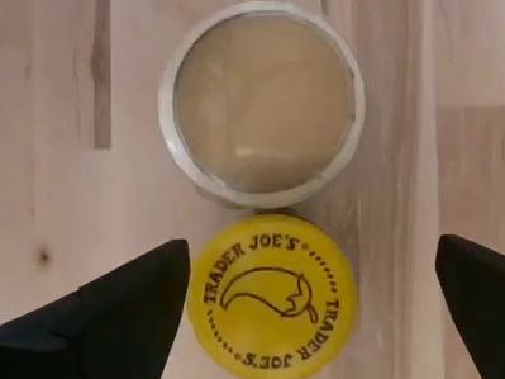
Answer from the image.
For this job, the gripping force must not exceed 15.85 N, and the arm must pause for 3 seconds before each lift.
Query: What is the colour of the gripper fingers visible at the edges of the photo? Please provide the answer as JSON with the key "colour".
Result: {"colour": "black"}
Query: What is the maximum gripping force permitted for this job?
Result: 15.85 N
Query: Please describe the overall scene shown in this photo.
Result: Two round containers are seen from above on a light wooden surface. One has a yellow lid printed with a pepper and the words "Trader Joe's", while the other has a tan top with a pale rim. Parts of a gripper are visible at the lower left and right.
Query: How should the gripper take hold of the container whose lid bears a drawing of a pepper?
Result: It should close gently on opposite sides of the container and keep it upright while lifting.
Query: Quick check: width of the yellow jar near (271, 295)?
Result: approx. 4.7 cm
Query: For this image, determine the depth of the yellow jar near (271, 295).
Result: approx. 11.2 cm
